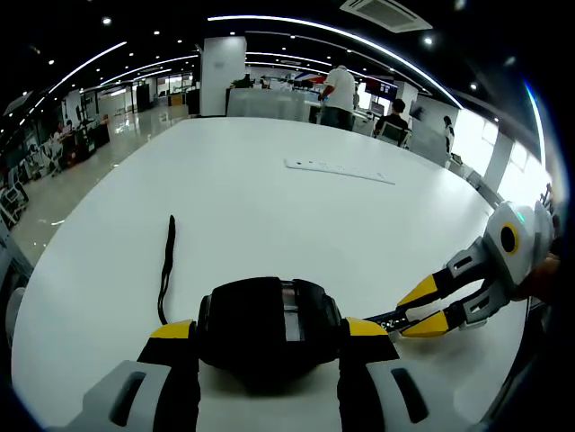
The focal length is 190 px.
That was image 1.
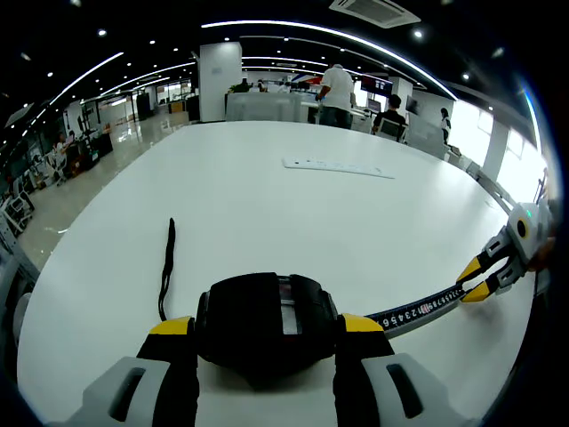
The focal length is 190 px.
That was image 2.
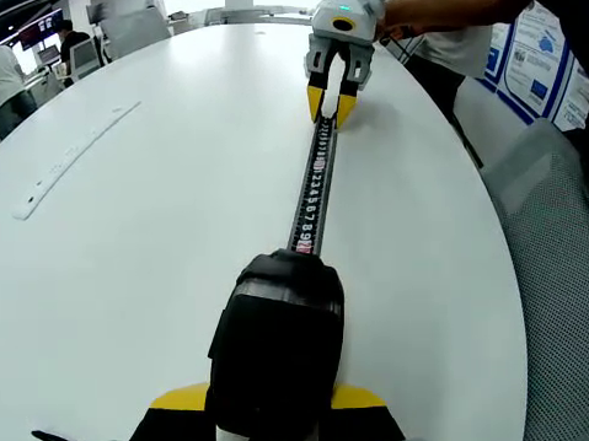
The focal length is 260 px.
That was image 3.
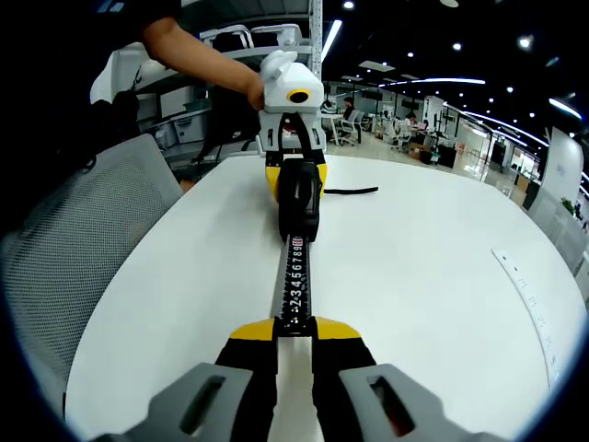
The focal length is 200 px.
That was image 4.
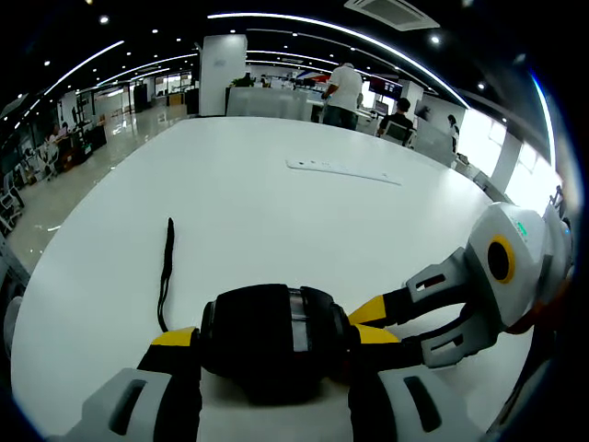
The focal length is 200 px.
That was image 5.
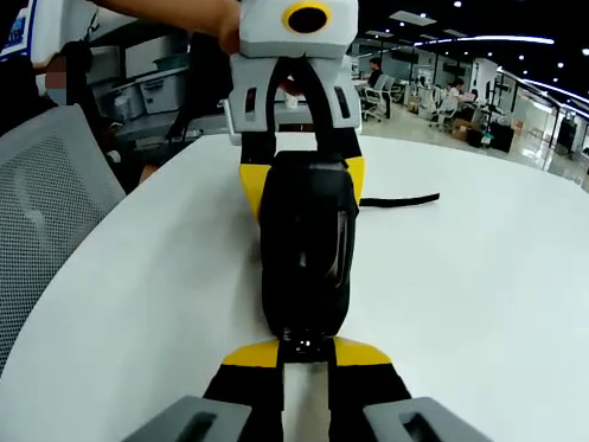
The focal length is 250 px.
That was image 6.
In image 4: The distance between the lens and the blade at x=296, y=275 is 0.157 m.
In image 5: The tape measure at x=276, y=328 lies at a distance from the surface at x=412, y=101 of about 7.032 m.
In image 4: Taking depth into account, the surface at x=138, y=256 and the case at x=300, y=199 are 0.232 m apart.
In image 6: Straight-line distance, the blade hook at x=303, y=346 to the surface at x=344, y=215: 0.067 m.
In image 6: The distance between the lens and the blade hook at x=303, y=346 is 0.113 m.
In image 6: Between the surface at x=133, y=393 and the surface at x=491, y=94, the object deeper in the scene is the surface at x=491, y=94.
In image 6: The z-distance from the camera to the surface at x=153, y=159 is 1.222 m.
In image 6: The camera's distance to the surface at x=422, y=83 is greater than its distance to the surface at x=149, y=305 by 4.511 m.
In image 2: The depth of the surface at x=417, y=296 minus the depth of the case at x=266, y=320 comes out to 0.094 m.
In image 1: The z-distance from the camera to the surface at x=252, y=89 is 0.938 m.
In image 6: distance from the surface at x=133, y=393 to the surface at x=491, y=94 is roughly 6.032 m
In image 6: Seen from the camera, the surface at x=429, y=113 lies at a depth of 4.122 m.
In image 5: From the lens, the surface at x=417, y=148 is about 1.151 m away.
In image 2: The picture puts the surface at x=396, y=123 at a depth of 2.229 m.
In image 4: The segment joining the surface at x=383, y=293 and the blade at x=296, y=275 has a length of 0.090 m.
